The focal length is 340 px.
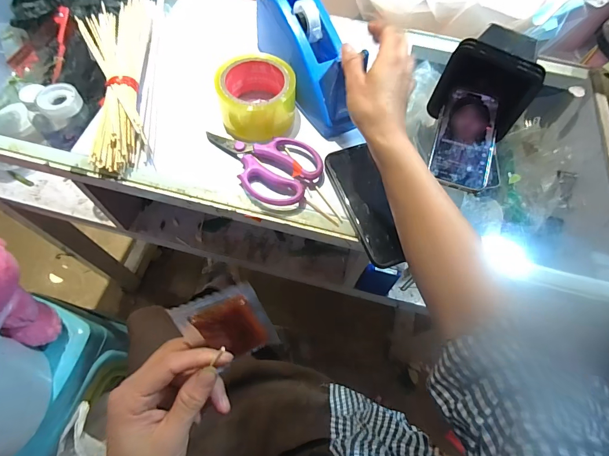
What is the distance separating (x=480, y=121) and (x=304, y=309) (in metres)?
0.765

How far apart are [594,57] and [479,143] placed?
0.976 metres

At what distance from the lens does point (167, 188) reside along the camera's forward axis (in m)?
0.414

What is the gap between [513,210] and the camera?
19.25 inches

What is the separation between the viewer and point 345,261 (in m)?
0.555

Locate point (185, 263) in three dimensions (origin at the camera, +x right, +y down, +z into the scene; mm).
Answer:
(-424, 125, 1221)

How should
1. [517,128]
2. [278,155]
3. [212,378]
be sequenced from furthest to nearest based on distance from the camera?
1. [517,128]
2. [278,155]
3. [212,378]

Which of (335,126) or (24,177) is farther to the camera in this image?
(24,177)

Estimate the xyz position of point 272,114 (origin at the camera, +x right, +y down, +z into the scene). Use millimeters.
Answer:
(-41, -144, 436)

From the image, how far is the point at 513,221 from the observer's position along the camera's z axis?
1.572 ft

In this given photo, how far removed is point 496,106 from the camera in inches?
17.84

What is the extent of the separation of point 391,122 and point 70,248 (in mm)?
828

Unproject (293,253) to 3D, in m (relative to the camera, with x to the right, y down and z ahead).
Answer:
(-0.018, 0.041, 0.561)

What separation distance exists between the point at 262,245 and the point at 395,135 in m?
0.306

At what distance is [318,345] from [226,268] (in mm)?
394

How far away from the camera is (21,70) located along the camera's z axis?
0.613m

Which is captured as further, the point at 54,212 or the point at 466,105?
the point at 54,212

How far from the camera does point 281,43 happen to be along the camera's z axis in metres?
0.469

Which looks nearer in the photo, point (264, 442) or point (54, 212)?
point (264, 442)

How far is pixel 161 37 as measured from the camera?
0.545m

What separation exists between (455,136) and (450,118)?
0.094 ft

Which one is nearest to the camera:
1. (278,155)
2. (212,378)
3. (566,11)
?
(212,378)

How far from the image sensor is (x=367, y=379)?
100.7cm
